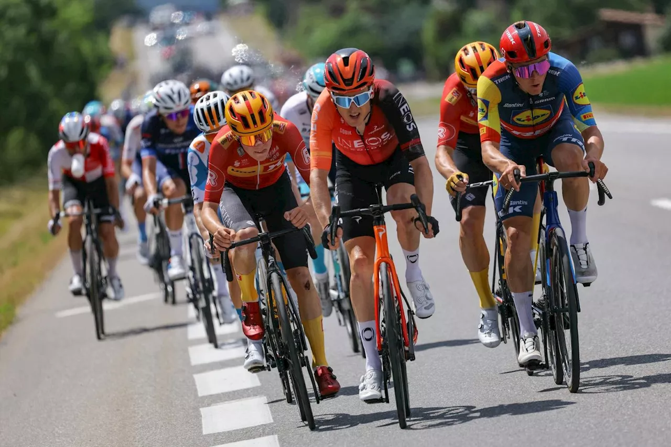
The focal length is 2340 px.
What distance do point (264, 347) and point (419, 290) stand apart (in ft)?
3.76

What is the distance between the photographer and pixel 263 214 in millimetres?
16812

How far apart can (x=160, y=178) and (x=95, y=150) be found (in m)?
2.02

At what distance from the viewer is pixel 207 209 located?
52.9ft

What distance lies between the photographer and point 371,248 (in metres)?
15.0

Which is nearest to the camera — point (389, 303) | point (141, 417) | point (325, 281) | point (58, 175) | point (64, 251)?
point (389, 303)

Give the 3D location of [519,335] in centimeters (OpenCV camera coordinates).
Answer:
(125, 76, 1595)

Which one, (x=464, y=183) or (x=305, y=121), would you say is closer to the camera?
(x=464, y=183)

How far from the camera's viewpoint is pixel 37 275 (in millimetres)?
39875

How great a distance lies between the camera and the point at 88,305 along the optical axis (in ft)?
107

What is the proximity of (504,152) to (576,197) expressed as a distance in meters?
0.72

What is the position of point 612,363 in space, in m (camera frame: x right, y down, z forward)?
(1.83, 0.93, 15.49)

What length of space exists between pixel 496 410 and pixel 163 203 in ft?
33.7

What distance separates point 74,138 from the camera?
26.3 m

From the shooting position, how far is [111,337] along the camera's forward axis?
85.3 ft

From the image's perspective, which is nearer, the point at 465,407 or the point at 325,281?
the point at 465,407

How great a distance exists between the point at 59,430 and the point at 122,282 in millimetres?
17438

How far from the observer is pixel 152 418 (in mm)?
17016

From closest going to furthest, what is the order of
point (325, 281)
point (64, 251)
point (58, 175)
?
point (325, 281)
point (58, 175)
point (64, 251)

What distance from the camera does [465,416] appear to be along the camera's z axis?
14.1 m

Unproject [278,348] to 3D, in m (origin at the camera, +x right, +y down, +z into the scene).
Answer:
(-0.38, 0.82, 15.31)

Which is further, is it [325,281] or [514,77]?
[325,281]

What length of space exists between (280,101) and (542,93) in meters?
41.2
